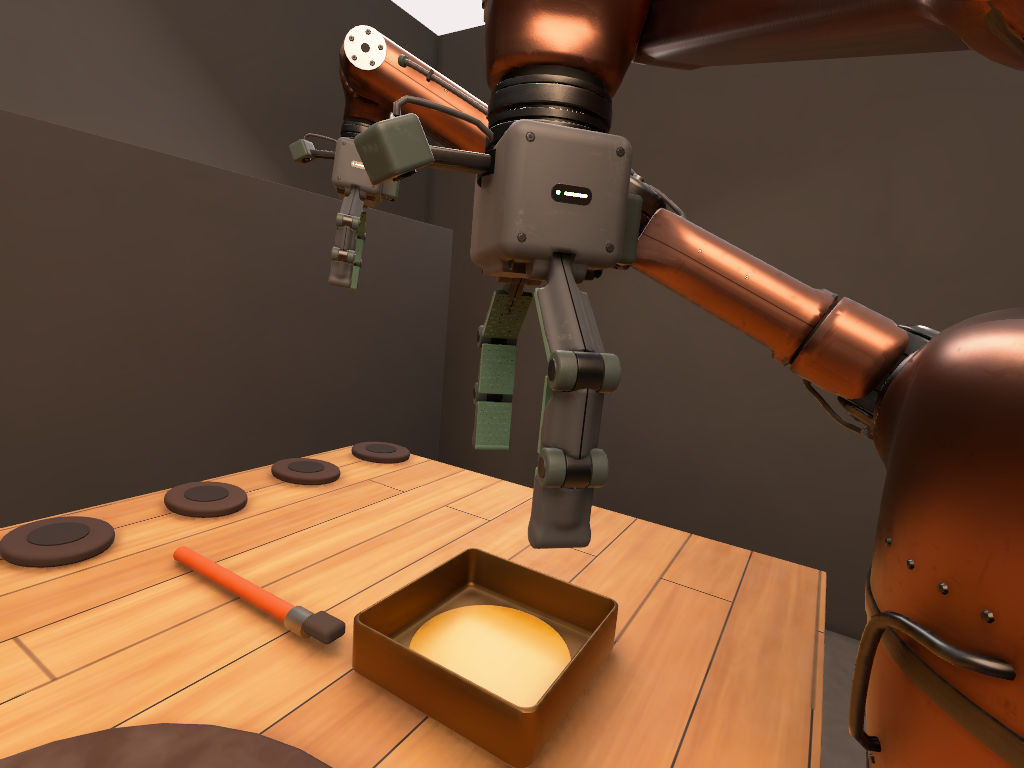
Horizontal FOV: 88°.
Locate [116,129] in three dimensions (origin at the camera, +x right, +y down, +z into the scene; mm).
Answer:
(-1279, -823, 1702)

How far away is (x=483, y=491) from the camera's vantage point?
3.831 ft

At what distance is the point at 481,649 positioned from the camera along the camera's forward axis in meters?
0.621

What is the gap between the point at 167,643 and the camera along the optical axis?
60.0 cm

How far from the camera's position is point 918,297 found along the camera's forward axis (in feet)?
6.193

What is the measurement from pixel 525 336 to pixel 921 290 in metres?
1.639

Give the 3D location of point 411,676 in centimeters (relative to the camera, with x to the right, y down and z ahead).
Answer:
(-10.1, 29.4, 52.9)

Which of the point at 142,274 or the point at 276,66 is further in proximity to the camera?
the point at 276,66

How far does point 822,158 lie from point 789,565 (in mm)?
1736

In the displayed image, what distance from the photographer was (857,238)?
196.7 centimetres

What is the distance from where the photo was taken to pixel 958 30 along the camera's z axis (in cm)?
9.2

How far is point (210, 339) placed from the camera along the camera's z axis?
1283mm

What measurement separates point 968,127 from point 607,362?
2.343 m

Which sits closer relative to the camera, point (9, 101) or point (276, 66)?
point (9, 101)

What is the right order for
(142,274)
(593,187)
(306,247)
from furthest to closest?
(306,247)
(142,274)
(593,187)

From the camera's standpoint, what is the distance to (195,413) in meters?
1.278

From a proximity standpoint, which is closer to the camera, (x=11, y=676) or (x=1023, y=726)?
(x=1023, y=726)

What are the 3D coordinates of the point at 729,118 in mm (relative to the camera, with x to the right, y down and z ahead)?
(891, -1088, 2157)

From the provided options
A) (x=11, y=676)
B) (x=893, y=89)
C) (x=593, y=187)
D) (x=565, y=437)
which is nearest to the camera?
(x=565, y=437)

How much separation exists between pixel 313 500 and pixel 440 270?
3.773 ft

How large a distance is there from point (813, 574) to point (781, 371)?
1411mm

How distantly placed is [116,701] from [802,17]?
2.353 feet

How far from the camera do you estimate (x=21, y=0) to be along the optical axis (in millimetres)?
1473
